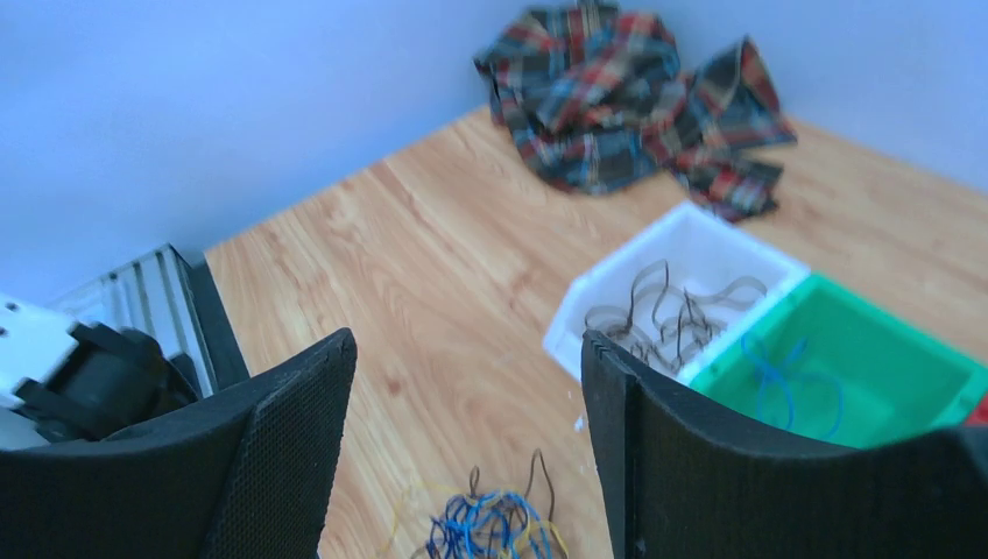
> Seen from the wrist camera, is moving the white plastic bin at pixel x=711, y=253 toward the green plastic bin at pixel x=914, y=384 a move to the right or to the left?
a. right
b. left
a
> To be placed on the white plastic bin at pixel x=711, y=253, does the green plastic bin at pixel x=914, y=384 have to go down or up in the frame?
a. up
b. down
a
